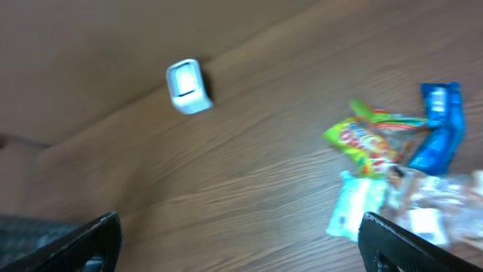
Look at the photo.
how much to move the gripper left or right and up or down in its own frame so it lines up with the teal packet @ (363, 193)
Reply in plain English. To line the gripper up with the teal packet @ (363, 193) in its own frame, it should move 0.216 meters to the right and 0.199 meters down.
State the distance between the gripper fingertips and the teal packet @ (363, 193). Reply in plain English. The gap from the gripper tips to the teal packet @ (363, 193) is around 0.403 meters.
